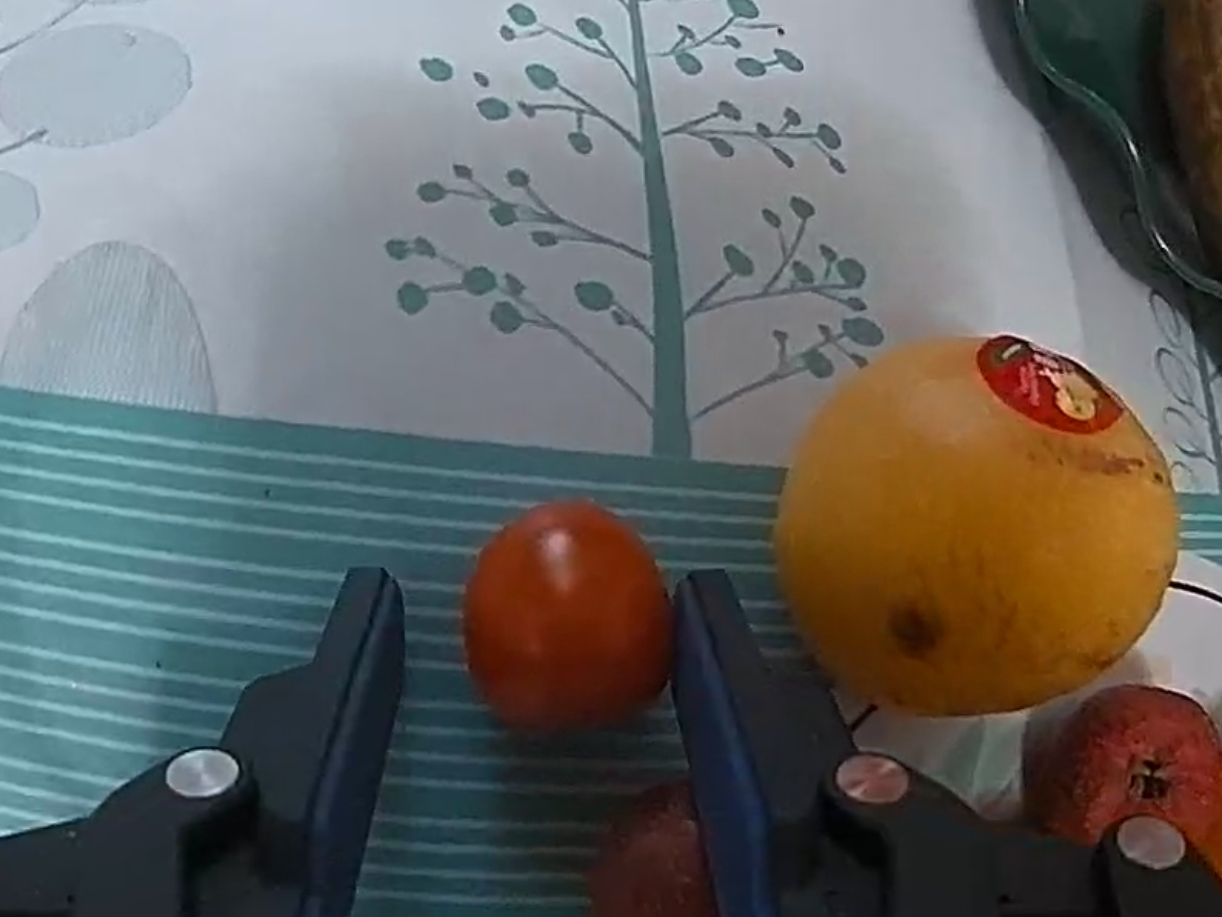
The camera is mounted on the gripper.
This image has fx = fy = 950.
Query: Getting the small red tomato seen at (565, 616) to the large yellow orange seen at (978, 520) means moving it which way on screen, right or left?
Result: Right
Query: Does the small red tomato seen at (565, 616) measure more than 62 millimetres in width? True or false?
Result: False
